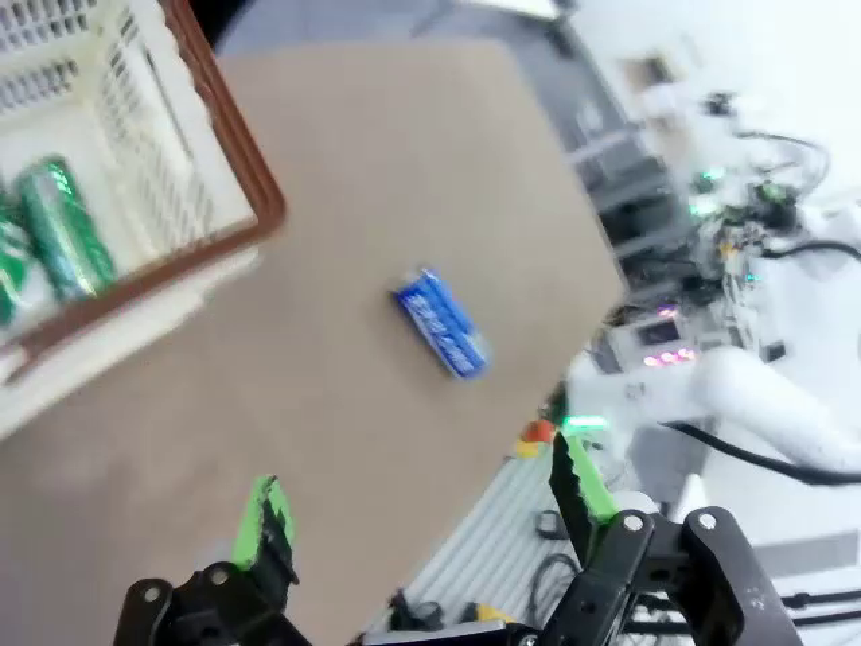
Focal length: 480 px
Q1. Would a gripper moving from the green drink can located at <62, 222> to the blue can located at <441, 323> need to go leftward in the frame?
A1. No.

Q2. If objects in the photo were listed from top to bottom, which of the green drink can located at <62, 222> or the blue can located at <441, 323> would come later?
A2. The blue can.

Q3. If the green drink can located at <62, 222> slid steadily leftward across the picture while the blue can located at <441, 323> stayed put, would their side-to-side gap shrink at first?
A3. No.

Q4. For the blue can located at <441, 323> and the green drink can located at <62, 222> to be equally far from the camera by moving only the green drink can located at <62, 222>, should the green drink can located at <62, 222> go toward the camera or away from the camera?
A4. Away from the camera.

